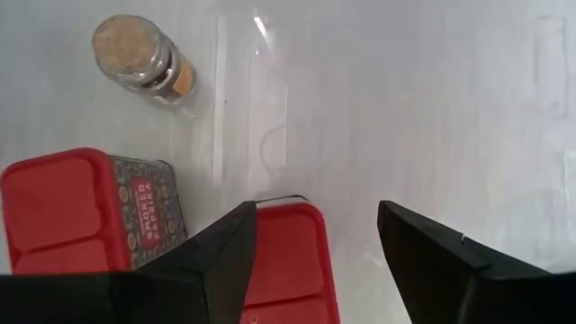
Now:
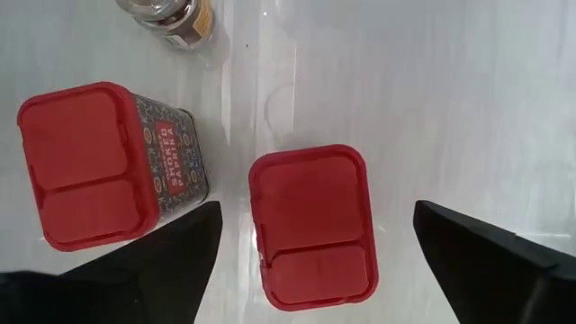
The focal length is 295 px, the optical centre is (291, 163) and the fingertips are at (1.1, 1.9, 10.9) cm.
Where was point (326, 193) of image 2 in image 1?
[287, 249]
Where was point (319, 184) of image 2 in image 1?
[282, 240]
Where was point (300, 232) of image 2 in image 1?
[263, 287]
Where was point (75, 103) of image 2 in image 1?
[54, 168]
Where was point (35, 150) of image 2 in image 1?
[14, 214]
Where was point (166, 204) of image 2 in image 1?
[139, 259]
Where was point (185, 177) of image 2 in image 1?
[162, 229]
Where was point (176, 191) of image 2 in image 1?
[151, 244]
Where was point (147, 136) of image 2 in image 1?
[122, 195]
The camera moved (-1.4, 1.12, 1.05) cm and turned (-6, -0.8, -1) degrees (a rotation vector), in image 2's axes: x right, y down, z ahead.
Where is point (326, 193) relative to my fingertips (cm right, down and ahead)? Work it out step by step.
In image 1: (287, 249)
Lens distortion: small
With the camera's turn undone = (287, 249) rotated by (6, 0.8, 1) degrees = (290, 216)
Shift in x = 290 - 326 = -36 px
Pixels from centre = 290 - 291 = -1 px
Depth = (focal length · move right - pixels from centre · move ahead) / shift = (295 · (-1.4) - (-1) · 1.05) / (-36) = (-413 - (-1.05)) / (-36) = -411.95 / (-36) = 11.4 cm
Right of the camera = (x - centre x) · depth / focal length = (326 - 291) · 11.4 / 295 = 1.4 cm
Down from the camera = (y - centre y) · depth / focal length = (193 - 163) · 11.4 / 295 = 1.2 cm
From the fingertips = (right, down, depth) - fingertips = (1.4, 1.2, 11.4) - (1.1, 1.9, 10.9) = (0.3, -0.7, 0.5) cm
Between the fingers? maybe
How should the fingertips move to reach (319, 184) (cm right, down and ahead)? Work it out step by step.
In image 1: (282, 240)
Lens distortion: small
With the camera's turn undone = (282, 240) rotated by (6, 0.8, 1) degrees = (285, 208)
Shift in x = 285 - 319 = -34 px
Pixels from centre = 285 - 291 = -6 px
Depth = (focal length · move right - pixels from centre · move ahead) / shift = (295 · (-1.4) - (-6) · 1.05) / (-34) = (-413 - (-6.3)) / (-34) = -406.7 / (-34) = 12.0 cm
Right of the camera = (x - centre x) · depth / focal length = (319 - 291) · 12.0 / 295 = 1.1 cm
Down from the camera = (y - centre y) · depth / focal length = (184 - 163) · 12.0 / 295 = 0.9 cm
From the fingertips = (right, down, depth) - fingertips = (1.1, 0.9, 12.0) - (1.1, 1.9, 10.9) = (0.0, -1.0, 1.1) cm
Between the fingers? maybe
